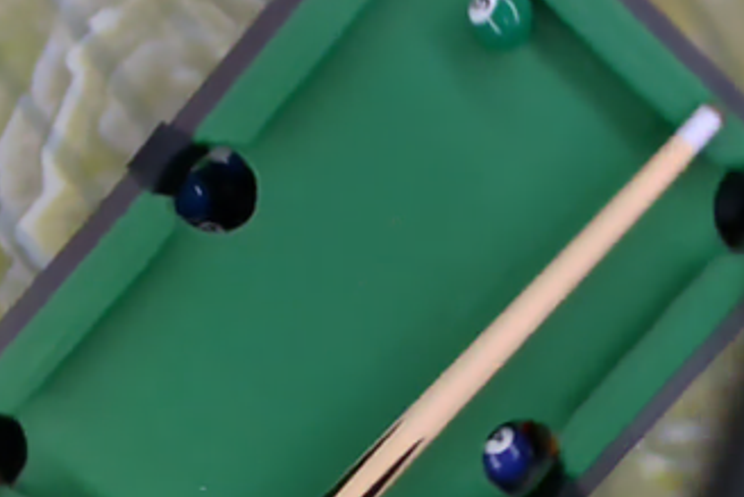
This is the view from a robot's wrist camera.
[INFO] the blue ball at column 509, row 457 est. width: 2.6 cm
